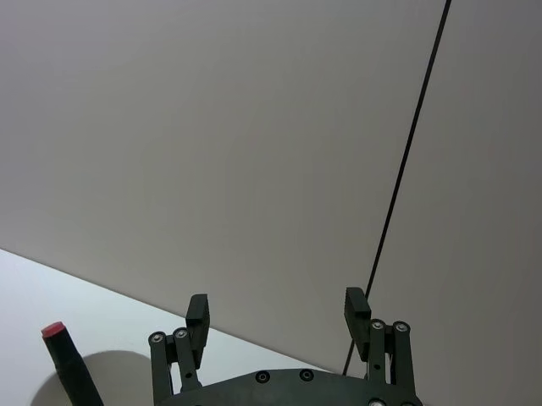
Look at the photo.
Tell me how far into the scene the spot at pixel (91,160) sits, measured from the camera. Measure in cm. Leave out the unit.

53.2

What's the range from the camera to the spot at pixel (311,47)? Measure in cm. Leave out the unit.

40.0

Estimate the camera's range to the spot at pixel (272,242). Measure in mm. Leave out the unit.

476

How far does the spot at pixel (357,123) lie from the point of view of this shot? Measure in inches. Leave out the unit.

15.9

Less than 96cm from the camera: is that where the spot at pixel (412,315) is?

yes

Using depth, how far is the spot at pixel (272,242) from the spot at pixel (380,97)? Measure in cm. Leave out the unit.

23.7

